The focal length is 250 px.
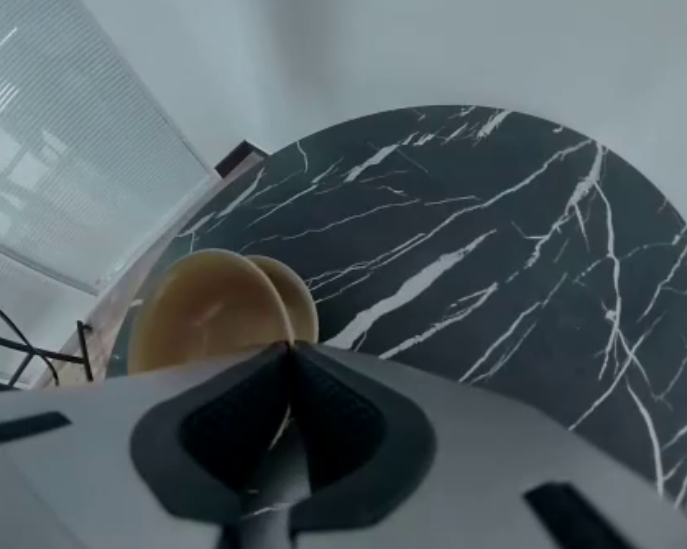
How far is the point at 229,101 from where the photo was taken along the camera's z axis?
985 mm

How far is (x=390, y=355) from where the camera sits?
0.711 ft

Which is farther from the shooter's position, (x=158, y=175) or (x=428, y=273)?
(x=158, y=175)

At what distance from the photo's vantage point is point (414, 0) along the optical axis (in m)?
0.24

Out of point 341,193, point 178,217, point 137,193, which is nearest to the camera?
point 341,193

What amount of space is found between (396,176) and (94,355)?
5.835ft

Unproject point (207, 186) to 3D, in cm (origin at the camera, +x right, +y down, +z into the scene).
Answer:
(-79.7, -50.5, 125.4)

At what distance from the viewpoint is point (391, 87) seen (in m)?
0.42

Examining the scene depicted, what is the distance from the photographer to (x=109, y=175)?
2.552ft

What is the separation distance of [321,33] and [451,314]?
565 millimetres

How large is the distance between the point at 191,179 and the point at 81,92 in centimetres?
72.8

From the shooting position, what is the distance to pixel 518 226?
0.23 metres

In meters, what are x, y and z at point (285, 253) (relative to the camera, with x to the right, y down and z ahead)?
(-0.062, -0.021, 0.259)

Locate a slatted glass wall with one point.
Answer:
(9, 97)

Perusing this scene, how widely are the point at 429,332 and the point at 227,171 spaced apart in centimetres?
147.2

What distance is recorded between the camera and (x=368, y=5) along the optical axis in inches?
10.76

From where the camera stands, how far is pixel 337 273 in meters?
0.25

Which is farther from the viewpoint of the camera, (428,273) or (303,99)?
(303,99)
